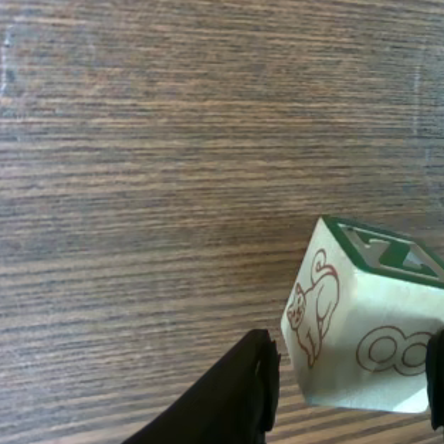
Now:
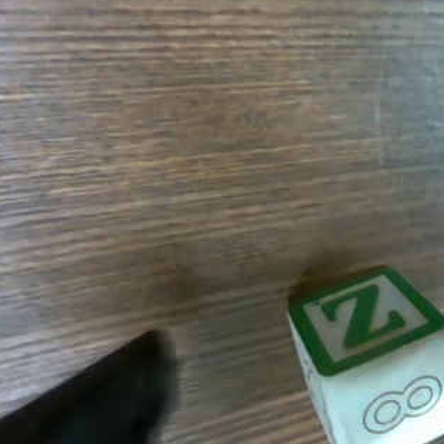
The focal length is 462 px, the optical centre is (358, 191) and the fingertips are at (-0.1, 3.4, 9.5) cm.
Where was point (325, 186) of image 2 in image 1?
[357, 149]
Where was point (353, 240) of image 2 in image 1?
[381, 208]
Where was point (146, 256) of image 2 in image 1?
[174, 197]
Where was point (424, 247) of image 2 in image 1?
out of view
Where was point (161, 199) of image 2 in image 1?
[195, 141]
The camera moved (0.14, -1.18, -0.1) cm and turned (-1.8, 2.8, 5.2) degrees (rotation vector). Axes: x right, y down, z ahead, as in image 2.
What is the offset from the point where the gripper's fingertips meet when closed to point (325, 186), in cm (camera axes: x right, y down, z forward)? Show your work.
Match in image 1: (357, 149)
Lens distortion: small
With the camera's turn undone = (357, 149) rotated by (1.8, -2.8, -5.2) degrees = (330, 136)
Shift in y = 136 - 186 = -50 px
Pixels from centre = 136 - 191 = -55 px
Depth = (focal length * move down - pixels from centre * move ahead) / shift = (462 * (-1.18) - (-55) * (-0.1)) / (-50) = (-545.16 - 5.5) / (-50) = -550.66 / (-50) = 11.0 cm
Right of the camera = (x - centre x) * depth / focal length = (325 - 358) * 11.0 / 462 = -0.8 cm
Down from the camera = (y - centre y) * depth / focal length = (186 - 191) * 11.0 / 462 = -0.1 cm
Offset = (right, down, depth) - fingertips = (-0.8, -0.1, 11.0) - (-0.1, 3.4, 9.5) = (-0.7, -3.5, 1.5) cm
If I closed now, would that point be between the fingertips? no
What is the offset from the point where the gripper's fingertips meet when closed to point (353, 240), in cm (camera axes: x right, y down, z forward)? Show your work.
Match in image 1: (381, 208)
Lens distortion: small
With the camera's turn undone = (381, 208) rotated by (1.8, -2.8, -5.2) degrees = (359, 192)
Shift in y = 192 - 240 = -48 px
Pixels from centre = 192 - 191 = 1 px
Depth = (focal length * move down - pixels from centre * move ahead) / shift = (462 * (-1.18) - 1 * (-0.1)) / (-48) = (-545.16 - (-0.1)) / (-48) = -545.06 / (-48) = 11.4 cm
Right of the camera = (x - centre x) * depth / focal length = (353 - 358) * 11.4 / 462 = -0.1 cm
Down from the camera = (y - centre y) * depth / focal length = (240 - 191) * 11.4 / 462 = 1.2 cm
Offset = (right, down, depth) - fingertips = (-0.1, 1.2, 11.4) - (-0.1, 3.4, 9.5) = (0.0, -2.2, 1.9) cm
If I closed now, would that point be between the fingertips? no
